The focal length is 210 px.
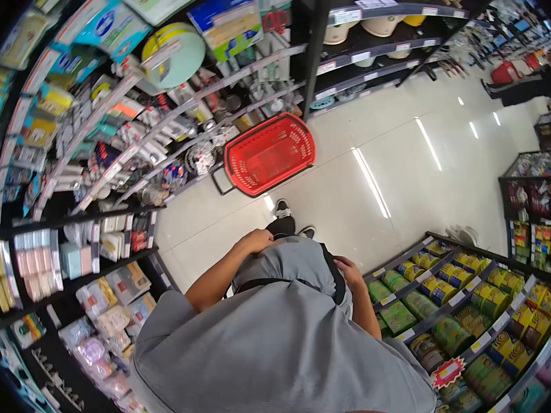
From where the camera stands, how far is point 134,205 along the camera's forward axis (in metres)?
1.102

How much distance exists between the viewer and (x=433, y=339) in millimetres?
567

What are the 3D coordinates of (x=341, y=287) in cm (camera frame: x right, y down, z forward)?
(16.1, 20.1, 47.9)

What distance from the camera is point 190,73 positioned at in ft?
1.647

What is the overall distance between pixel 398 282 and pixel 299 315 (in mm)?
1083

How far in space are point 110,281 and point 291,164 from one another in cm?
137.6

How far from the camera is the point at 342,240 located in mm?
1526

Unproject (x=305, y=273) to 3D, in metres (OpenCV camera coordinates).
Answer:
(0.070, 0.156, 0.472)

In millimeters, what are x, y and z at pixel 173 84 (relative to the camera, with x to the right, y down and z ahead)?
(-326, -382, 527)

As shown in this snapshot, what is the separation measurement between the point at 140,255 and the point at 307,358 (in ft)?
5.002

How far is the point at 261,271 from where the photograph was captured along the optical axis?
489 mm

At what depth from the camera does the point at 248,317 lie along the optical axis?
0.247 meters

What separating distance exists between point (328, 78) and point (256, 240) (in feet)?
3.415

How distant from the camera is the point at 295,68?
717mm

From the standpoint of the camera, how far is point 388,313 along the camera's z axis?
867 millimetres

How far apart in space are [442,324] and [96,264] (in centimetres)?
166.7

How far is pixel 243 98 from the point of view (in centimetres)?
117.7
